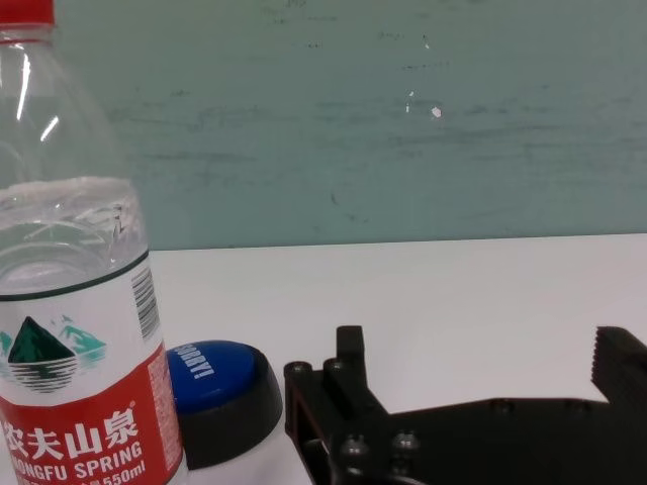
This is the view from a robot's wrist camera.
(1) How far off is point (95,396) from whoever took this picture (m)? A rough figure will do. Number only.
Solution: 0.21
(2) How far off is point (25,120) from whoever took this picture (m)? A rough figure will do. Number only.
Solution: 0.19
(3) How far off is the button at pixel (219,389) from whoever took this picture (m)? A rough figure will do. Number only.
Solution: 0.31
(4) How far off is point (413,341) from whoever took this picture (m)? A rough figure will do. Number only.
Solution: 0.43
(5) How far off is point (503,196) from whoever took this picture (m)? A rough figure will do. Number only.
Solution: 0.59
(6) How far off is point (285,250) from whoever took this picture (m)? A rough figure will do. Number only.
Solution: 0.64
